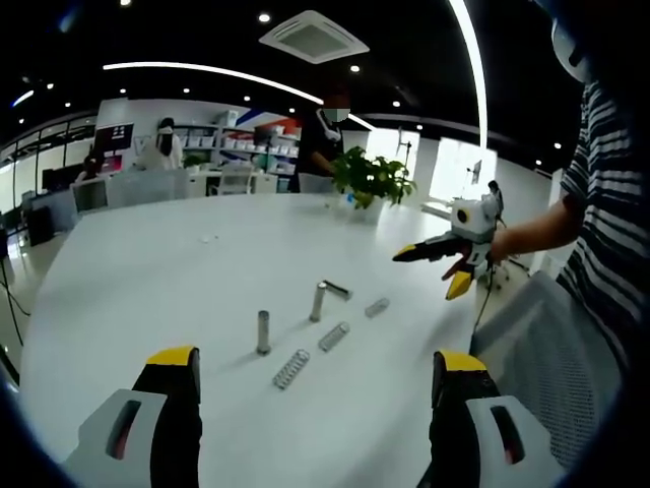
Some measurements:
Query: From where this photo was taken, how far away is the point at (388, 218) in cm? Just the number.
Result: 113.0
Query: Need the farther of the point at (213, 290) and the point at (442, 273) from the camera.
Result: point at (442, 273)
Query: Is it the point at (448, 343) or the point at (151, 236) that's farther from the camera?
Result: point at (151, 236)
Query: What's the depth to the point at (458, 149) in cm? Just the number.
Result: 372.6
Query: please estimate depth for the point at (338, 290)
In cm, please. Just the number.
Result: 36.8
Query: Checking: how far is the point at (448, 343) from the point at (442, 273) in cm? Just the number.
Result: 29.5
